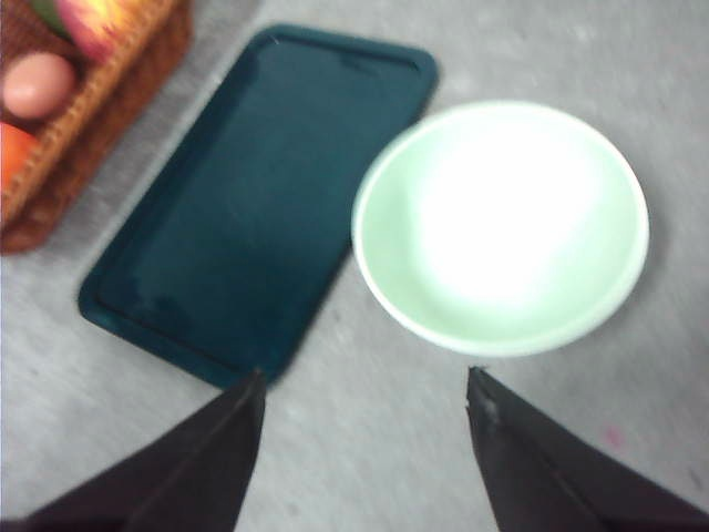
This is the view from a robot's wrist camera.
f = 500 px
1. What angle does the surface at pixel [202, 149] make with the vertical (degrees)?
approx. 90°
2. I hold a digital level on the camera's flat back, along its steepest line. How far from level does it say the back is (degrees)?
approx. 27°
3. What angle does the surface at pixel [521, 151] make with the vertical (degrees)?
approx. 23°
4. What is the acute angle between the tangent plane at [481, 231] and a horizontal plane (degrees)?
approx. 1°
